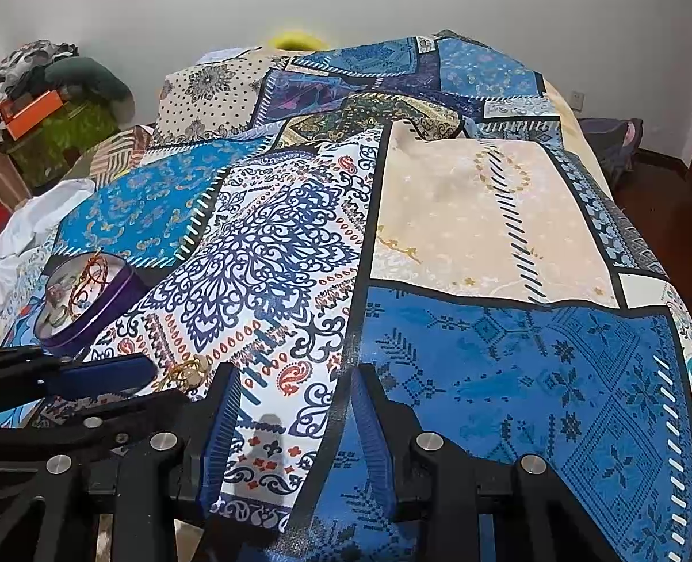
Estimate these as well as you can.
From this vantage point, how far off is the spot at pixel (339, 30) in centimeters?
About 117.0 cm
How far away from the viewer does the spot at pixel (506, 394) sit in centimeters?
About 13.8 cm
How far from the camera would you say the spot at pixel (169, 330) is in centimeters?
About 18.0 cm
How far is the spot at pixel (41, 115) from where the picture was taken in centimeters?
About 97.6 cm
Figure out whether the spot at pixel (339, 507) or the spot at pixel (251, 88) is nearer the camera.
The spot at pixel (339, 507)
Depth reading at the spot at pixel (327, 513) in centimeters?
About 9.9 cm
